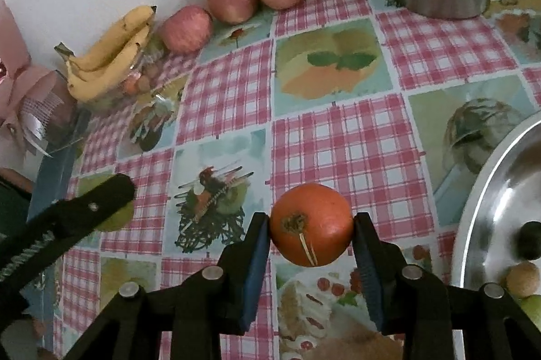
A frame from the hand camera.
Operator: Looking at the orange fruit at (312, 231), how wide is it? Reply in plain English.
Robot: It's about 33 mm across.
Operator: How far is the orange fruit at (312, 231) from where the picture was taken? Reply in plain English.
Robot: Somewhere near 102 mm.
